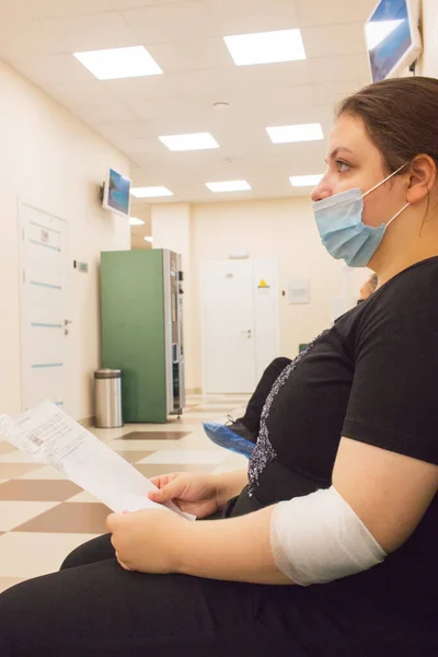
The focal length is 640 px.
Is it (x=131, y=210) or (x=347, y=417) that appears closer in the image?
(x=347, y=417)

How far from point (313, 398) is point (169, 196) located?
31.5ft

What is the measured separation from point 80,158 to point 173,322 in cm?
197

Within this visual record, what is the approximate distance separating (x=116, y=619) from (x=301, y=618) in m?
0.21

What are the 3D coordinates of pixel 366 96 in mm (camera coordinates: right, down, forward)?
(196, -308, 856)

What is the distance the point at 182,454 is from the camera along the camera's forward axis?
4.45 meters

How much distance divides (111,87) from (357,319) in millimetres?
5612

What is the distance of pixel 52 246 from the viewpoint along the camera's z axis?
19.7 feet

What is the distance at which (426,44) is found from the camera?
8.22ft

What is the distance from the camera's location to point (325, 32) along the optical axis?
16.4 feet

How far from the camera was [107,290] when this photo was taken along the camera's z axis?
6.95m

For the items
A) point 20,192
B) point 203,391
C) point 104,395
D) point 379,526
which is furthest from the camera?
point 203,391

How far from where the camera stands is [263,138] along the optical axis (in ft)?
24.3

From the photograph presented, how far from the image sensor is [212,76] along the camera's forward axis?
18.7ft

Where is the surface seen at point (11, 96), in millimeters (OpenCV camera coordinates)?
(-1728, -1928, 5363)

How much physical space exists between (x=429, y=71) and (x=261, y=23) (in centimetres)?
279

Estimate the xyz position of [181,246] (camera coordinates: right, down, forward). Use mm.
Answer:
(-624, -1347, 10633)

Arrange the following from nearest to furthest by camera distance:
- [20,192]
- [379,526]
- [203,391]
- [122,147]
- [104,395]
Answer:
[379,526] < [20,192] < [104,395] < [122,147] < [203,391]

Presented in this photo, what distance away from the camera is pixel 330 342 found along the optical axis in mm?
821

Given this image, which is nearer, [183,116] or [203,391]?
[183,116]

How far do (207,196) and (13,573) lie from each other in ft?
28.4

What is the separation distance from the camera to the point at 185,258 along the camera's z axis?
1064 cm
